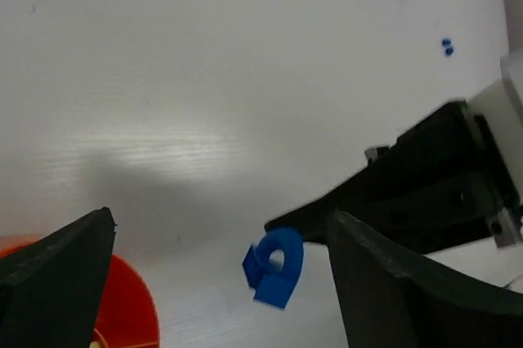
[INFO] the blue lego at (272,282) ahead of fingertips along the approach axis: 1.9 cm.
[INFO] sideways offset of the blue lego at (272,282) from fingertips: 2.6 cm right.
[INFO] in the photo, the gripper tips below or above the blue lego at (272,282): Above.
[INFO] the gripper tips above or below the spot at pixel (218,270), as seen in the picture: Above.
